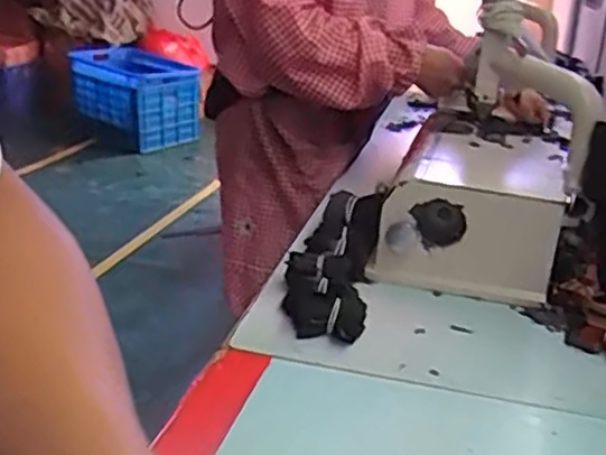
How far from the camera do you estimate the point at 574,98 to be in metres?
0.972

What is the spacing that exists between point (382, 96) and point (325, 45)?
128mm

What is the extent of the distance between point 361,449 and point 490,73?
62.1 cm

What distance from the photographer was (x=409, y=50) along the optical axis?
1.174 m

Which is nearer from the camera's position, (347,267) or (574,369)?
(574,369)

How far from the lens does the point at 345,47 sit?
3.780 ft

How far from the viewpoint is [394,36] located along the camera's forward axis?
119.0 cm

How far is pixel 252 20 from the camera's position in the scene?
1.181 meters

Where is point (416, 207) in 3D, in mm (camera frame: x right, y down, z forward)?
(142, -25, 917)

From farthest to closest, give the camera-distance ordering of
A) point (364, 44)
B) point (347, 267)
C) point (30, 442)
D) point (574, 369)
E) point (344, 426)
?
point (364, 44) > point (347, 267) > point (574, 369) > point (344, 426) > point (30, 442)

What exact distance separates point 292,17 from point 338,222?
1.121 ft

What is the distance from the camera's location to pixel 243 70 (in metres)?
1.241

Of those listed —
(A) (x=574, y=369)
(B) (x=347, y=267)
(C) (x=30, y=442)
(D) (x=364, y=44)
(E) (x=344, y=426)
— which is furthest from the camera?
(D) (x=364, y=44)

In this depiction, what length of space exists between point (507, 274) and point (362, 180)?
0.538 meters

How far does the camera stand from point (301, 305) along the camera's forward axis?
84.9 centimetres

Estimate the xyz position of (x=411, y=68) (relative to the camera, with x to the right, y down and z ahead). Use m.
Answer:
(0.175, -0.255, 1.177)

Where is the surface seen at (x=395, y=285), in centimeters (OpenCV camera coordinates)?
(12.0, 7.5, 94.7)

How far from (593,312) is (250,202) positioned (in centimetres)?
65.7

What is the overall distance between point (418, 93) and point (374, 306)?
3.912ft

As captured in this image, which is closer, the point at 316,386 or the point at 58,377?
the point at 58,377

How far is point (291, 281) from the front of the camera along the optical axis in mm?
889

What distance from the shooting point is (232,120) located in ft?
4.346
